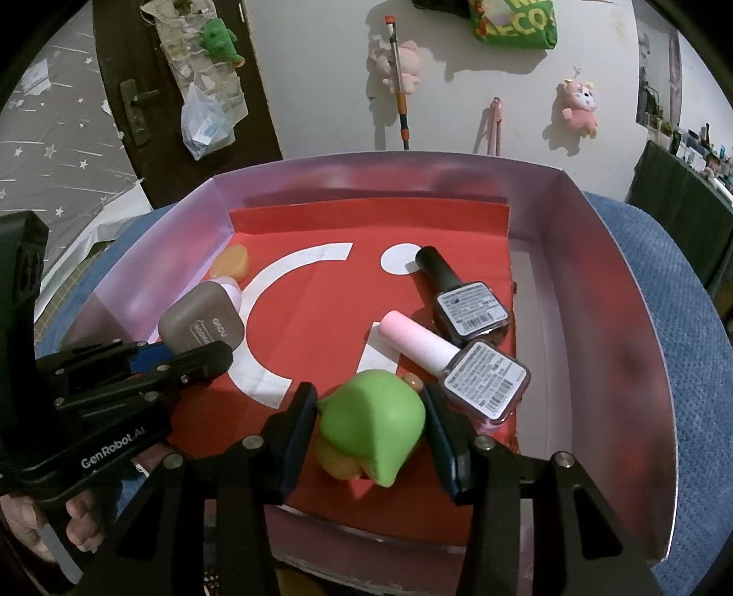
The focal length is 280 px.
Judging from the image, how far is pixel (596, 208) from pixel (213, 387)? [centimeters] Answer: 40.4
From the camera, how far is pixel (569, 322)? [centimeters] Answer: 13.4
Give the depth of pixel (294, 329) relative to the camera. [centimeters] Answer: 17.2
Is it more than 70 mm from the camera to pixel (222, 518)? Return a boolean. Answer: False
